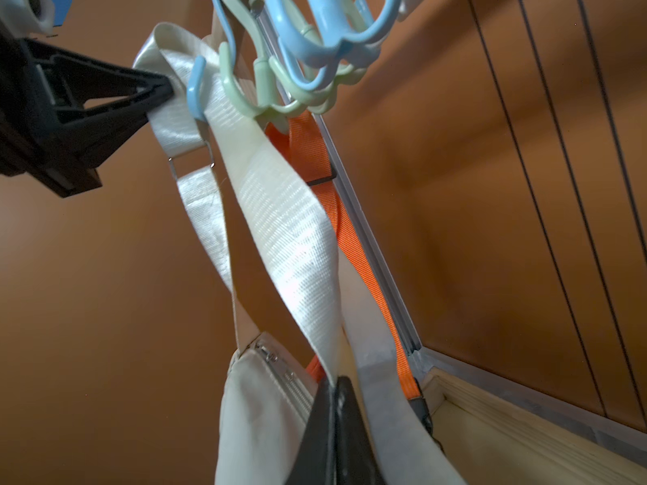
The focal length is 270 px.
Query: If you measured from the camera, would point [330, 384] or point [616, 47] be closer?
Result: point [330, 384]
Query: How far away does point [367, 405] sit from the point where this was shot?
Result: 9.8 cm
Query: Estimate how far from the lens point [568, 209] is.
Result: 26.8 cm
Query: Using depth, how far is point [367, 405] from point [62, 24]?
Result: 60.0 cm
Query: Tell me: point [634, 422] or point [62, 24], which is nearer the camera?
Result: point [634, 422]
